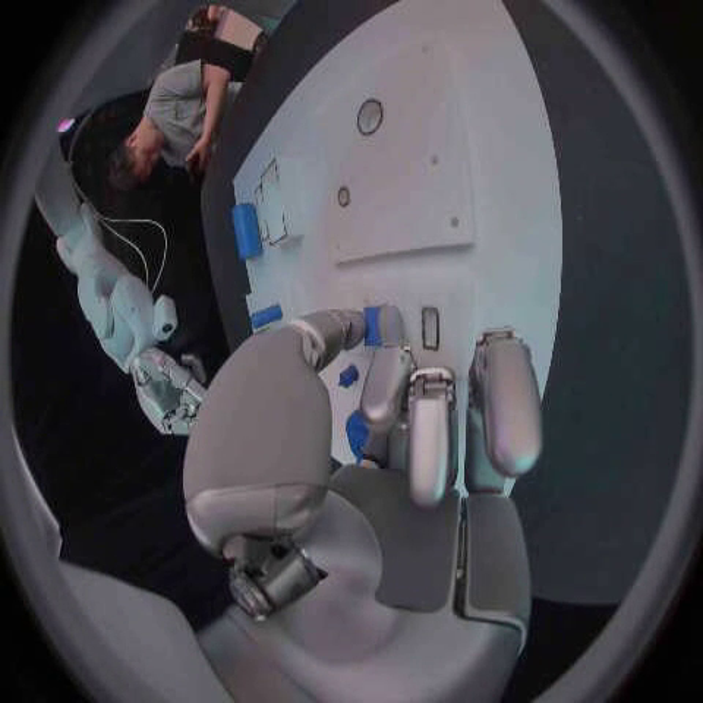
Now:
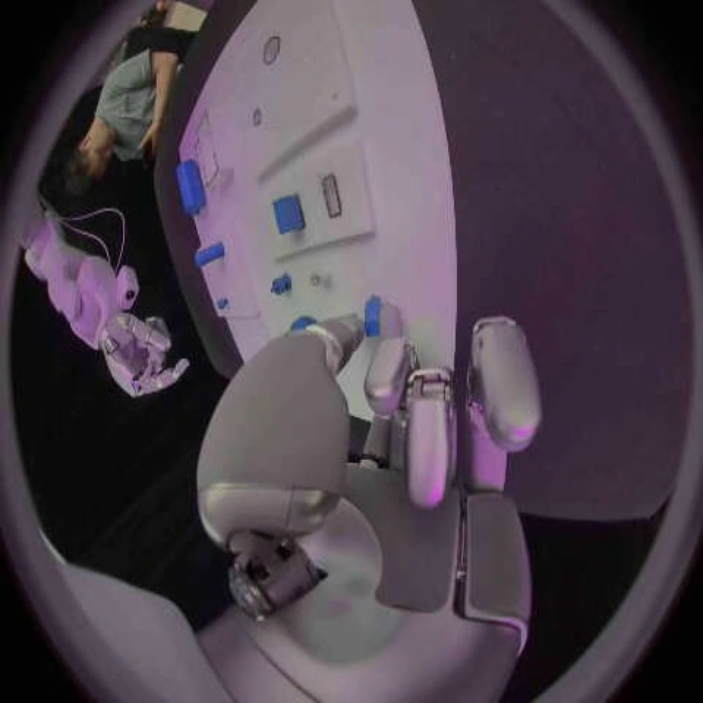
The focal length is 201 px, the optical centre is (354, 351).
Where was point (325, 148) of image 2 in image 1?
[429, 271]
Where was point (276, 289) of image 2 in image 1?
[343, 382]
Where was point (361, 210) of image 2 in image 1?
[459, 354]
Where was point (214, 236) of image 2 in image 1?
[270, 293]
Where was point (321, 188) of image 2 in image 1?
[419, 314]
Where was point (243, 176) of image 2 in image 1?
[316, 250]
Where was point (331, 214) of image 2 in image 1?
[426, 345]
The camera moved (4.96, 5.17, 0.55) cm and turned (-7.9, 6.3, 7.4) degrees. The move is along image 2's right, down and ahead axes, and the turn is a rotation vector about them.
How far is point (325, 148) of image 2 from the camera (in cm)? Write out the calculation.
In image 1: (429, 271)
Lens distortion: too large to triangulate
Estimated depth ≈ 11.4 cm
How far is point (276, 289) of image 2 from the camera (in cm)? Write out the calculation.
In image 1: (343, 382)
Lens distortion: too large to triangulate
Estimated depth ≈ 19.2 cm
